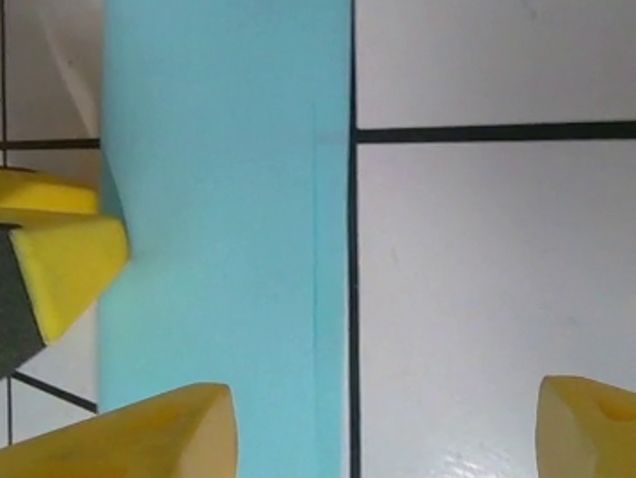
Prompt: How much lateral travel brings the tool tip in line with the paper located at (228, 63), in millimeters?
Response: Close to 45 millimeters to the left.

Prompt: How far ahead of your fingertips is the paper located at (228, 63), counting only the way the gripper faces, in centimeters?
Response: About 13.5 centimeters along the axis.

